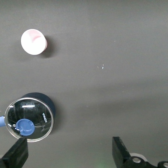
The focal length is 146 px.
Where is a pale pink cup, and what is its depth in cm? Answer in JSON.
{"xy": [33, 41], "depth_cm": 50.8}
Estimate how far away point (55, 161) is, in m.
0.656
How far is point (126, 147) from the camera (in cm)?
64.5
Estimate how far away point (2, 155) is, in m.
0.640
